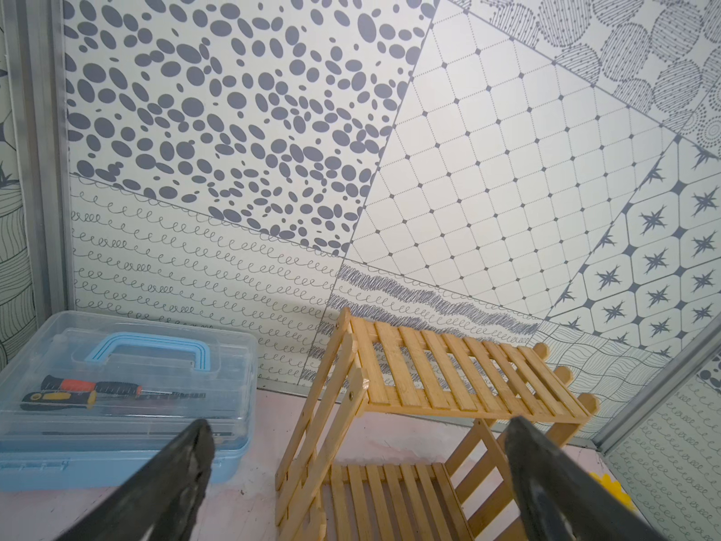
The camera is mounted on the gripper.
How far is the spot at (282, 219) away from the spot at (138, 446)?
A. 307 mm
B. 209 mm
A

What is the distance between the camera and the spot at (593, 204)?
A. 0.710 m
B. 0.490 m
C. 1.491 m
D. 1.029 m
B

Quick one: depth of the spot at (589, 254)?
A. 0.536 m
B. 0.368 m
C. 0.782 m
A

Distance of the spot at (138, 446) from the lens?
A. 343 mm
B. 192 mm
A

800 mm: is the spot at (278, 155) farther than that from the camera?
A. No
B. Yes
A

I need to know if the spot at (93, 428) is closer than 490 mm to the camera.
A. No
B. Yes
B

